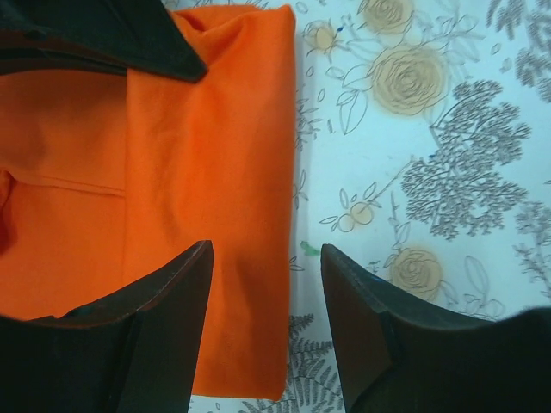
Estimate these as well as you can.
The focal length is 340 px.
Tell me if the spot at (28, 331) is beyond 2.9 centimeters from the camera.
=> Yes.
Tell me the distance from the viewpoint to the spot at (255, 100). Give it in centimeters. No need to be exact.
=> 18 centimeters.
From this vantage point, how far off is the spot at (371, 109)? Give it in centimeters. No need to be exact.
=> 19 centimeters.
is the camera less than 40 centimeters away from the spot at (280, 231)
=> Yes.
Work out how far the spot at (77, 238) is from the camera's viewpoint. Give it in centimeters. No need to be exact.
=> 21 centimeters.
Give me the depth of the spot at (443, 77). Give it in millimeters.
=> 181 millimeters.
